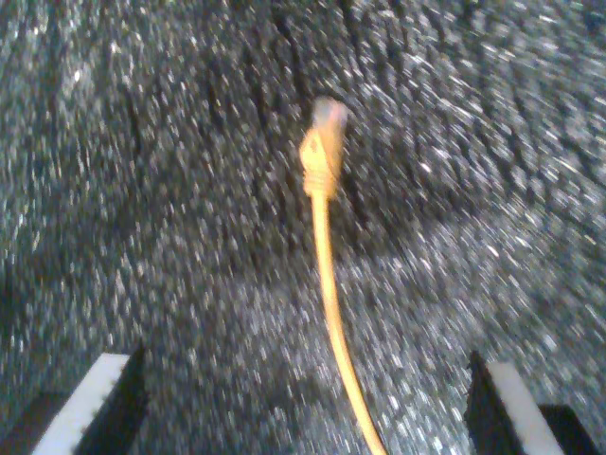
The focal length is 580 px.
(1) Depth reading at the plug near (327, 119)?
Solution: 22.7 centimeters
(2) What distance is point (272, 348) from the camera at?
Solution: 26.1 centimeters
(3) how far away is point (328, 391) from the camera in this shot
Solution: 26.7 centimeters
(4) Tell me how far into the scene point (589, 42) sits, measured from the camera.
Solution: 22.0 centimeters
(5) Point (223, 431) or point (34, 139), farther from camera?
Solution: point (223, 431)
